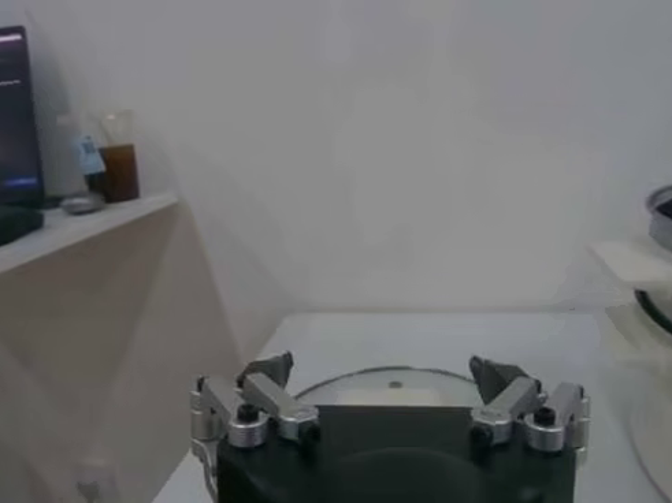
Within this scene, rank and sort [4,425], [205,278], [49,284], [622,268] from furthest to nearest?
[4,425]
[49,284]
[205,278]
[622,268]

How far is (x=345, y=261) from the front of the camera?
679 millimetres

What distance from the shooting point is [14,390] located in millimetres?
945

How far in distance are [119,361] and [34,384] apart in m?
0.222

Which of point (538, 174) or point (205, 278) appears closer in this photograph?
point (538, 174)

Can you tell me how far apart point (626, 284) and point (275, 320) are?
552 millimetres

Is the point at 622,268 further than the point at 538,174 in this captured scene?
No

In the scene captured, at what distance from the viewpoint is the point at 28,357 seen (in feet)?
2.971

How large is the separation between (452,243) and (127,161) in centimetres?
48.6

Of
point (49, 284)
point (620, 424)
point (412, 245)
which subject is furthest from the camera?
point (49, 284)

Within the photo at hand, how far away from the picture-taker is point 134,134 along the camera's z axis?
706 millimetres

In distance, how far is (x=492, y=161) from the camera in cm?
58.6

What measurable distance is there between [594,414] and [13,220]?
0.649m

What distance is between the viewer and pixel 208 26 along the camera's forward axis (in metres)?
0.632

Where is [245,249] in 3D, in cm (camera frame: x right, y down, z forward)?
(-14.0, -0.3, 71.5)

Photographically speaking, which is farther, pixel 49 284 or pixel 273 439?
pixel 49 284

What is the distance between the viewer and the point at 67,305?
83.9 cm

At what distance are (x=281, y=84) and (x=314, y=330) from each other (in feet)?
1.139

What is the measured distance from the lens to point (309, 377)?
542 millimetres

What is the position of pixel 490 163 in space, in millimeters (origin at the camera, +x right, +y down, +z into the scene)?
(206, -117, 587)

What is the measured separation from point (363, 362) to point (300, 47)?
1.387 ft

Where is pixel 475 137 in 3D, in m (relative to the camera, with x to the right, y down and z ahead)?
(0.185, -0.150, 0.582)

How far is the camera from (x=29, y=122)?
717 millimetres
